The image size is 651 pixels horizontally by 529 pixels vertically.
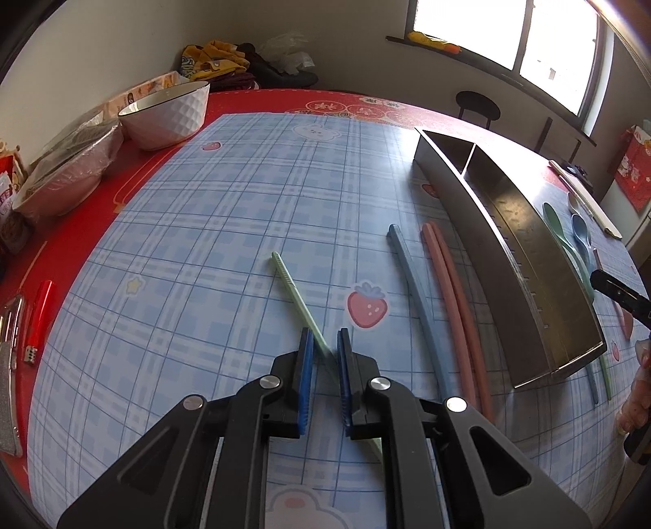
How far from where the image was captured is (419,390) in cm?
11.7

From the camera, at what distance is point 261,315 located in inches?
5.48

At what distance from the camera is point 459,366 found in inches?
4.92

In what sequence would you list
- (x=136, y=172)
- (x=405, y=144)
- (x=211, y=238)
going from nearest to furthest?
1. (x=211, y=238)
2. (x=136, y=172)
3. (x=405, y=144)

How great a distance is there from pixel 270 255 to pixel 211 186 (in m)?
0.110

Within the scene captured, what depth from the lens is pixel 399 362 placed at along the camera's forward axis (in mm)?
127

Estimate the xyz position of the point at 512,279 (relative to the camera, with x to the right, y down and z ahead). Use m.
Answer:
(0.117, 0.006, 0.122)

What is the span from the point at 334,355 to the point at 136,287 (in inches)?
5.64

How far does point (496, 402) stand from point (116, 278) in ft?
0.905

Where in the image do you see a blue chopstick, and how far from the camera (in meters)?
(410,276), 0.158 meters

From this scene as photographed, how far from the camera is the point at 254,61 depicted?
68.1 centimetres

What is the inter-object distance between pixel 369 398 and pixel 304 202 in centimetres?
16.6

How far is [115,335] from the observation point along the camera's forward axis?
0.390 feet

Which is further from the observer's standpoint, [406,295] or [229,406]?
[406,295]

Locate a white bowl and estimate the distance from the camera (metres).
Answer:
(166, 114), 0.225 metres

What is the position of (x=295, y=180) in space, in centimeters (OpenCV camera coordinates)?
(-2.6, -8.5, 22.3)

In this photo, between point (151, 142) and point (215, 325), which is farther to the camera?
point (151, 142)

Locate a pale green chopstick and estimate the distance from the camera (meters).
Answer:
[292,285], 0.150 meters

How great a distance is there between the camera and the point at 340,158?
0.838 feet

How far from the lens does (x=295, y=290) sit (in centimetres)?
14.8
